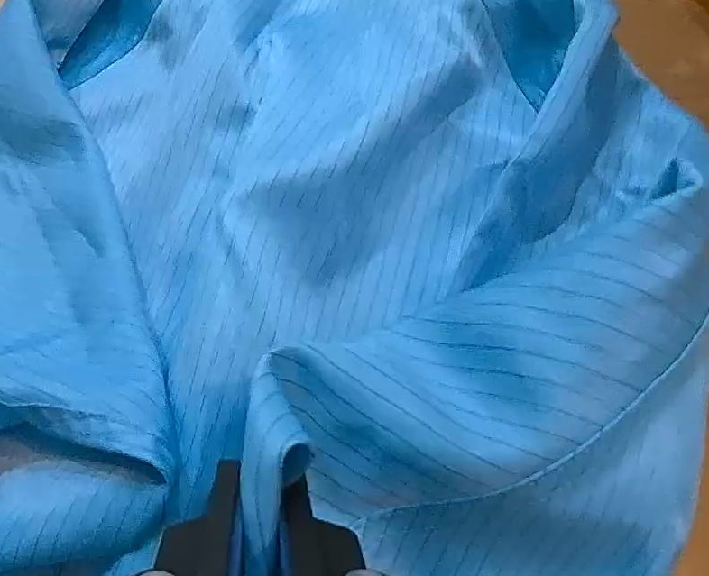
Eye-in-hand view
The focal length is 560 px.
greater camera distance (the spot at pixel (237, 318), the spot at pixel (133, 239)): the spot at pixel (133, 239)
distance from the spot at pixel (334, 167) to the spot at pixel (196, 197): 5 centimeters
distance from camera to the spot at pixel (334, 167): 18 centimeters
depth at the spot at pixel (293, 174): 18 centimeters
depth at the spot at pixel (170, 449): 14 centimeters
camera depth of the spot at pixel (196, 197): 19 centimeters
